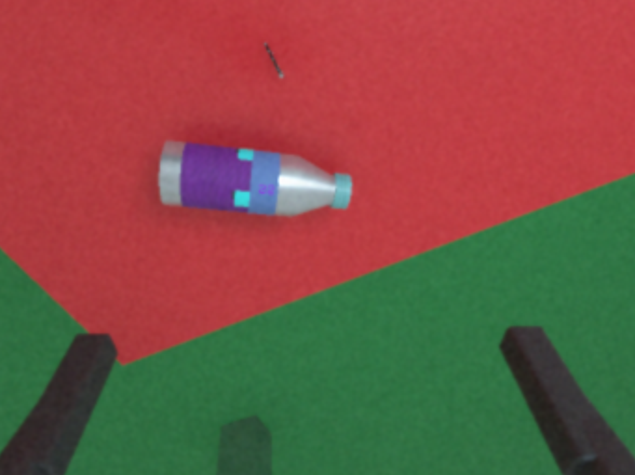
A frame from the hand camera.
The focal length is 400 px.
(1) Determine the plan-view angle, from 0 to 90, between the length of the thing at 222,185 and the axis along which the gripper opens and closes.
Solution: 10 degrees
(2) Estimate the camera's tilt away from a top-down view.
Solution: 32 degrees
